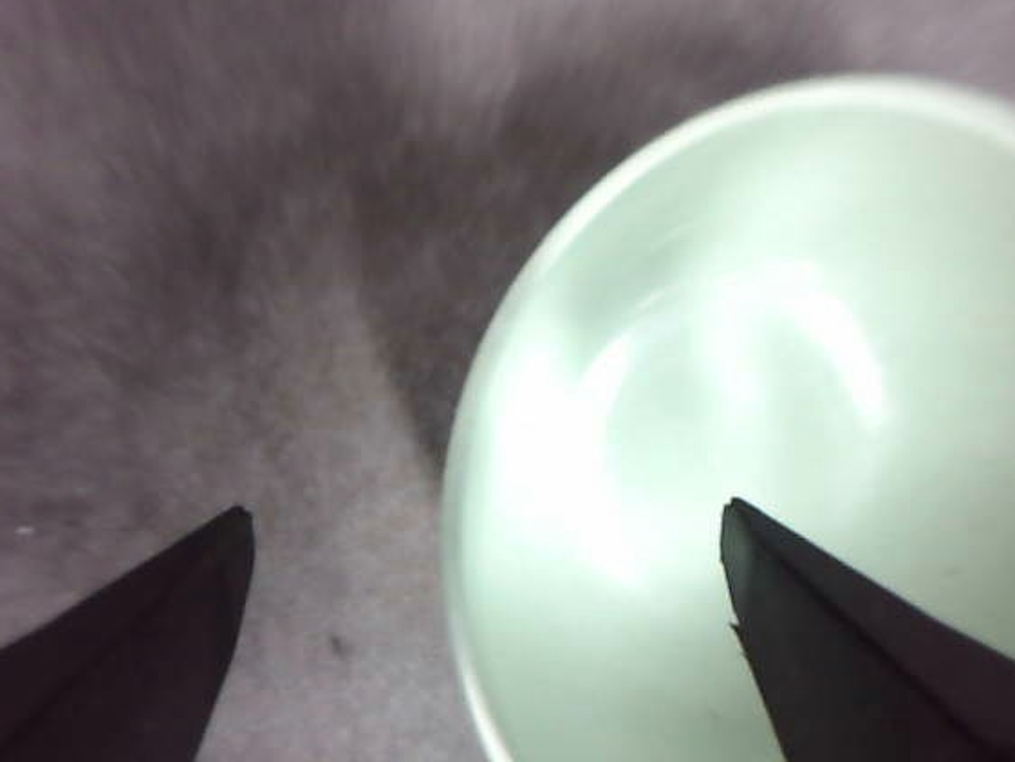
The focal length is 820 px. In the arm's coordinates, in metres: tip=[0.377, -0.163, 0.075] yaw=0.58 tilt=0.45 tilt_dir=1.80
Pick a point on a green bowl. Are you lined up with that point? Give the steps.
Green bowl: at (791, 315)
Where the gripper would land: (490, 520)
Offset right in the picture ≈ 0.069 m
Offset up in the picture ≈ 0.035 m
Picture right, in the arm's axes = (cos(yaw), sin(yaw)) = (cos(0.58), sin(0.58)) = (0.836, 0.548)
Picture up, in the arm's axes = (-sin(yaw), cos(yaw)) = (-0.548, 0.836)
Move = offset right × picture right + offset up × picture up = 0.069 × (0.836, 0.548) + 0.035 × (-0.548, 0.836) = (0.039, 0.067) m
Target = tip + move = (0.377, -0.163) + (0.039, 0.067) = (0.416, -0.096) m
Length of the move = √(0.039² + 0.067²) = 0.078 m
Lined up (within 0.02 m)? 0.078 ≥ 0.02, so no
